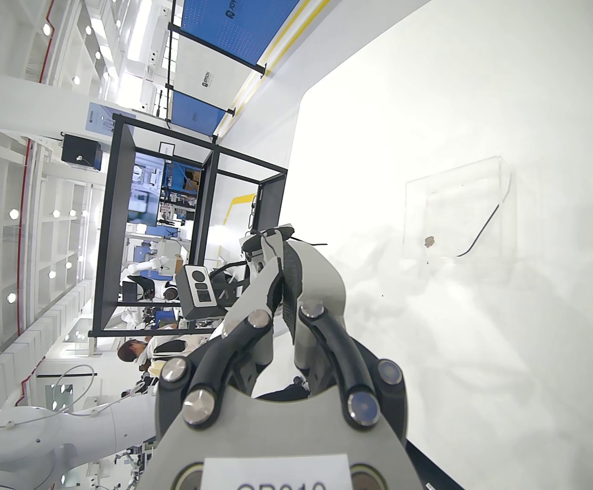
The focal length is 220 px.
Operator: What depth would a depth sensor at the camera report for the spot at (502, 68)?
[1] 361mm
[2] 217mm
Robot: 2
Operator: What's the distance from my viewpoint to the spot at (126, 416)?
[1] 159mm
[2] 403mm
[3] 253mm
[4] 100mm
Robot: 2
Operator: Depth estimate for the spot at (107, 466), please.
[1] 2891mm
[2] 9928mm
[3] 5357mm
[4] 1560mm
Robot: 1
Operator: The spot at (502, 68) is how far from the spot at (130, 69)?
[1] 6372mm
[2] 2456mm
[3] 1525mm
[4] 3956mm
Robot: 1
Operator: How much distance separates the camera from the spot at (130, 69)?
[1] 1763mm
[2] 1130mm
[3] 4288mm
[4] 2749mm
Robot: 3
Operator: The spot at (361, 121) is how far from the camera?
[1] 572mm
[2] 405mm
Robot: 2
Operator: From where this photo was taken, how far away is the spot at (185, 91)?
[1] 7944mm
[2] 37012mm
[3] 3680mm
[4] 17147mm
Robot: 3
